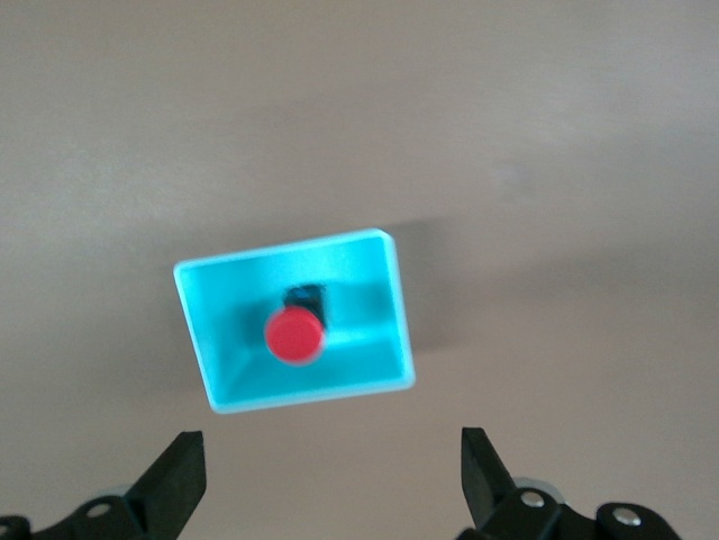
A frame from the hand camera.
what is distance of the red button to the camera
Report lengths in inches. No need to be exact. 11
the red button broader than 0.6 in yes
